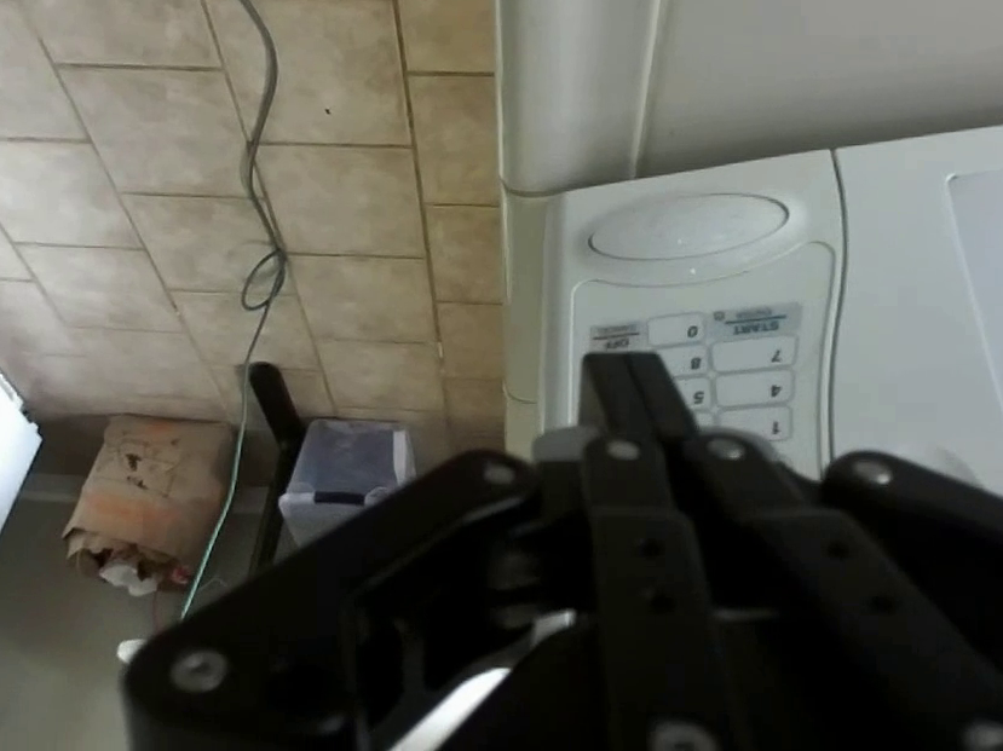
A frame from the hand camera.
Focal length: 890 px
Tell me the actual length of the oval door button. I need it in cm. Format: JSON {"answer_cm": 6.3}
